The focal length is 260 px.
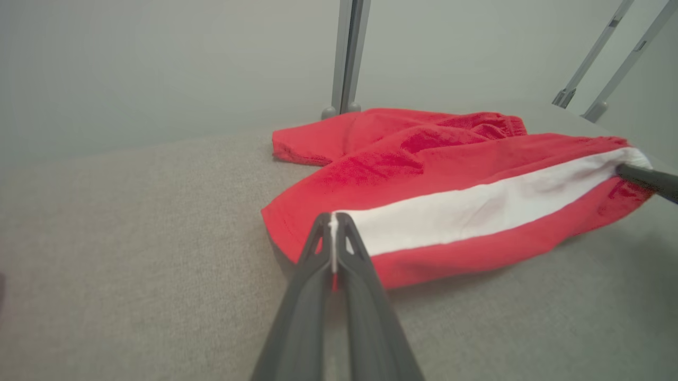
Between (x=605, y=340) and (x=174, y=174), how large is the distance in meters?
0.395

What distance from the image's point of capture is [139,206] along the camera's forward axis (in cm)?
22.0

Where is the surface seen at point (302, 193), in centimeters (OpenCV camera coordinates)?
(-3.0, -0.7, 20.5)

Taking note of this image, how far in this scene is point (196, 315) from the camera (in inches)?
6.32

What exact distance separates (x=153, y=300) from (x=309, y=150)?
0.191m

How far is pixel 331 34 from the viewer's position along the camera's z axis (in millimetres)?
547

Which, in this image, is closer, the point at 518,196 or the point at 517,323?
the point at 517,323

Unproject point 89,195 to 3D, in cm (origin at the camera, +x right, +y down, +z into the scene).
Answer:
(-22.8, -0.6, 22.6)

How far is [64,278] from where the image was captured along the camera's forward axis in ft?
0.548

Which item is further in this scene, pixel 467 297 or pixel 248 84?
pixel 248 84

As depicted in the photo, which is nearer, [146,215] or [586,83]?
[146,215]

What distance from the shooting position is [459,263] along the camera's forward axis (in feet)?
0.500

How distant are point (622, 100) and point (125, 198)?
139.7 centimetres

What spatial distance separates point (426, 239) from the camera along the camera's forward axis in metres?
0.158

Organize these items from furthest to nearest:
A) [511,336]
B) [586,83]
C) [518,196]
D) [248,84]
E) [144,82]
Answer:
1. [586,83]
2. [248,84]
3. [144,82]
4. [518,196]
5. [511,336]

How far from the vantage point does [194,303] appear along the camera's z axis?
0.165 metres

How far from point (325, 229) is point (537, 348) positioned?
185 millimetres

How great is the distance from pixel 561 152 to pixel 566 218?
0.067 m

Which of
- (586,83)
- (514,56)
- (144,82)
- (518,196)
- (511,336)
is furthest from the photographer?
(586,83)

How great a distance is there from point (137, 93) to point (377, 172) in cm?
50.5

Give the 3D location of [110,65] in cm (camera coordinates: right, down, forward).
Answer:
(-39.5, -23.5, 42.2)

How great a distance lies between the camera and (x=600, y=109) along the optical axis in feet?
3.028

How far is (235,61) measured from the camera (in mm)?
503
